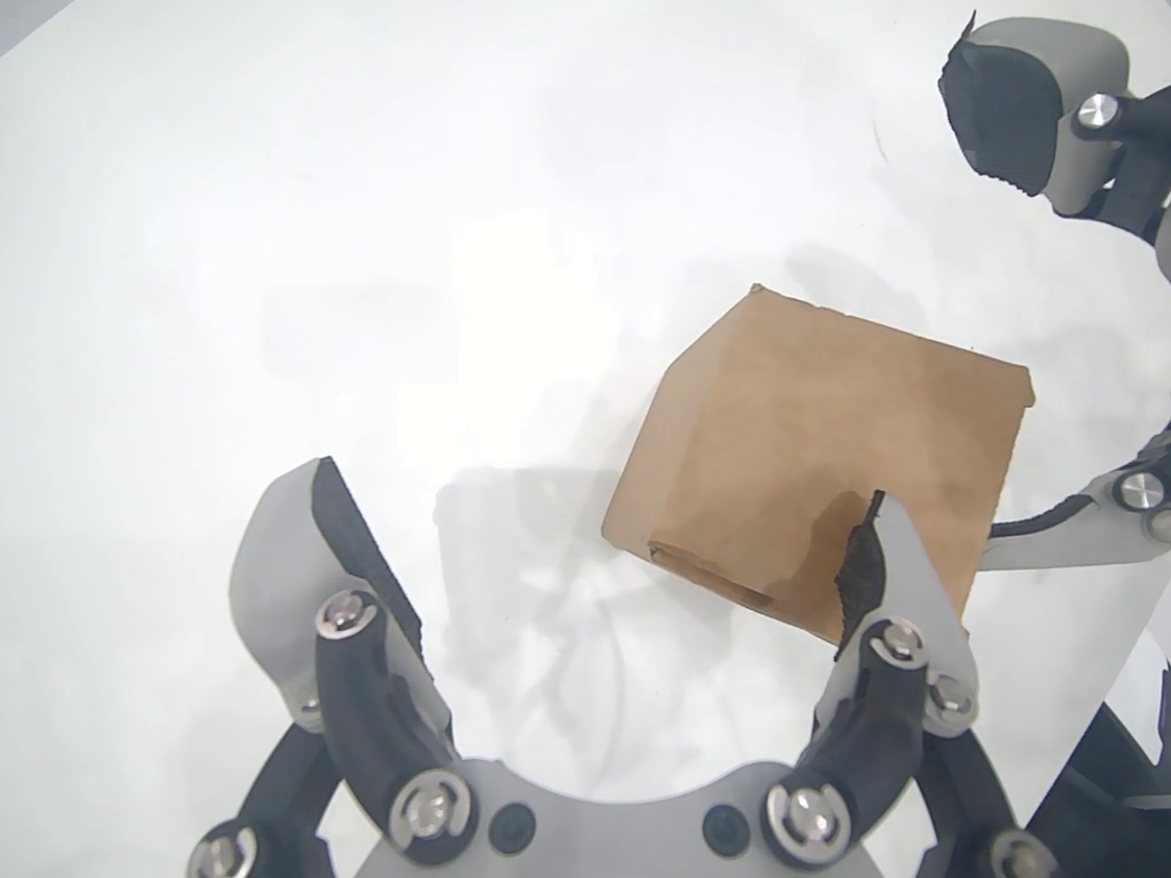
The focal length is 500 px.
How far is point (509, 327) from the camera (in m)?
0.204
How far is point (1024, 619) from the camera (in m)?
0.249
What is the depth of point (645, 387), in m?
0.214
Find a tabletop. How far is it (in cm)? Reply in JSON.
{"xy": [300, 177], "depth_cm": 19.2}
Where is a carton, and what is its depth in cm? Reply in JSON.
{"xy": [839, 417], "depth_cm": 12.8}
